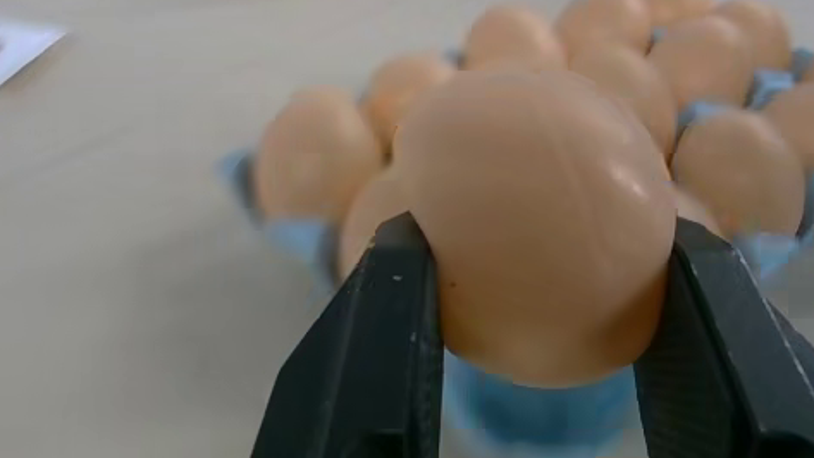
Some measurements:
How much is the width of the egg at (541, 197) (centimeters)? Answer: around 3 centimeters
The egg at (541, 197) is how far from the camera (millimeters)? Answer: around 76 millimeters
